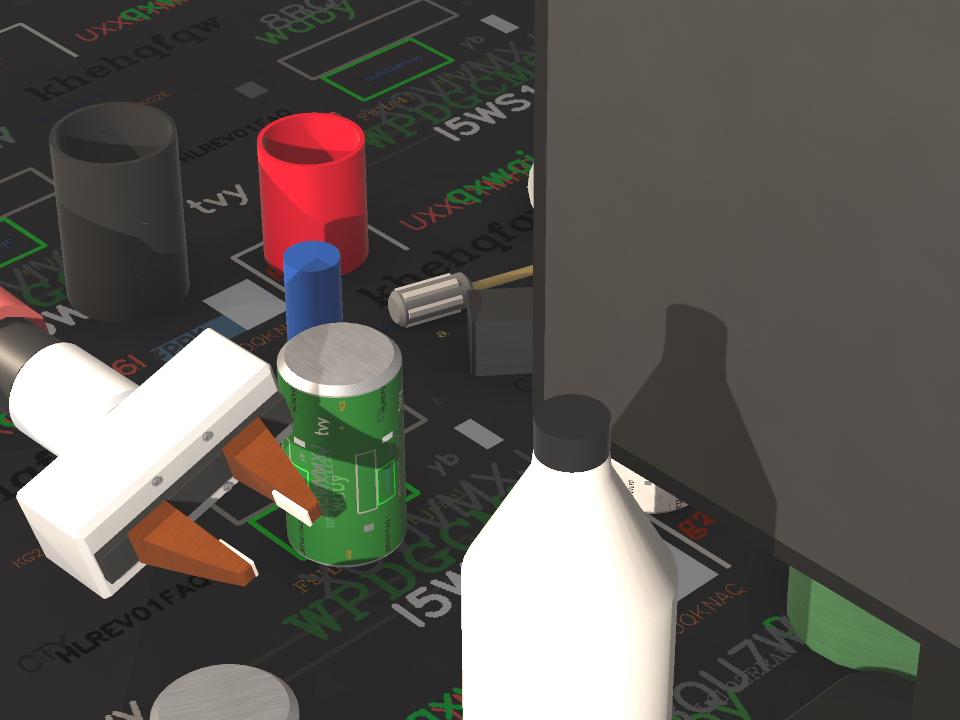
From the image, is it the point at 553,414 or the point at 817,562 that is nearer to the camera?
the point at 553,414

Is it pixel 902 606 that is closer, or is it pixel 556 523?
pixel 556 523

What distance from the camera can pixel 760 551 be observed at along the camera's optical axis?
1439 mm

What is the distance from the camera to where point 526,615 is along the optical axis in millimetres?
1029

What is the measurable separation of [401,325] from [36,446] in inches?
9.41

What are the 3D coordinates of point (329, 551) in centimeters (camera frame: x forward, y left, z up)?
(141.9, 8.1, -10.3)

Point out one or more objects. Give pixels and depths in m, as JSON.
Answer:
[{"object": "can", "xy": [346, 441], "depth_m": 1.375}, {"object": "screwdriver", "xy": [441, 296], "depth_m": 1.612}]

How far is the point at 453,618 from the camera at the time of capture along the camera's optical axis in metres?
1.39

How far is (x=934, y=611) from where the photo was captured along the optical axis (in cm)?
116.7

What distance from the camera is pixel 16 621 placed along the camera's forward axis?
1.39m

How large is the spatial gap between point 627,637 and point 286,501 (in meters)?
0.27

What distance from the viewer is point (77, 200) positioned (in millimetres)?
1580

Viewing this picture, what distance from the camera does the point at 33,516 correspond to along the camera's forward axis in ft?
4.16

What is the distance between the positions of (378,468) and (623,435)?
0.17 meters

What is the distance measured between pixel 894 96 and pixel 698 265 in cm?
16.1

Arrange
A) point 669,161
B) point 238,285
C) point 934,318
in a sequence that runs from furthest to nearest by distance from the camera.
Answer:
point 238,285 → point 669,161 → point 934,318

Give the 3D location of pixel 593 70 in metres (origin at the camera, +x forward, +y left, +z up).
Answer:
(1.187, -0.051, 0.131)

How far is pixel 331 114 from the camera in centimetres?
166.8
